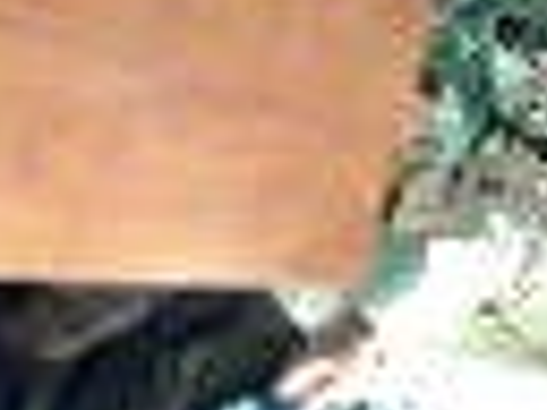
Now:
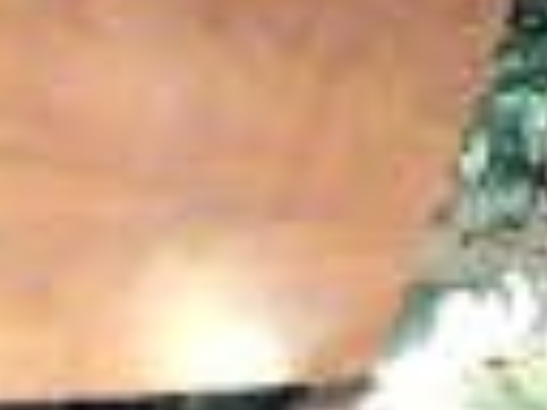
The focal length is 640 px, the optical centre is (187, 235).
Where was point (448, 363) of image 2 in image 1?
[441, 306]
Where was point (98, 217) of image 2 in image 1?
[78, 97]
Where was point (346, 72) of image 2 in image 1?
out of view
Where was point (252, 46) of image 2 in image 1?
out of view
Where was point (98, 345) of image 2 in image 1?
[85, 228]
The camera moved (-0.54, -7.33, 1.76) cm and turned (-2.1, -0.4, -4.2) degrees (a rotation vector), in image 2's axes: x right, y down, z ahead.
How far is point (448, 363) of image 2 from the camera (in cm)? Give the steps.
In image 1: (441, 306)
Lens distortion: too large to triangulate
Depth by eye ~ 74.8 cm
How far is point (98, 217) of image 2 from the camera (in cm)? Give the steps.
In image 1: (78, 97)
Lens distortion: small
With the camera's turn undone = (78, 97) rotated by (2.1, 0.4, 4.2) degrees = (93, 65)
Disparity in y = 65 - 217 = -152 px
Pixels from centre = 65 - 235 = -170 px
Depth = (focal length * move down - pixels from centre * move ahead) / disparity = (640 * (-7.33) - (-170) * 1.76) / (-152) = (-4691.2 - (-299.2)) / (-152) = -4392 / (-152) = 28.9 cm
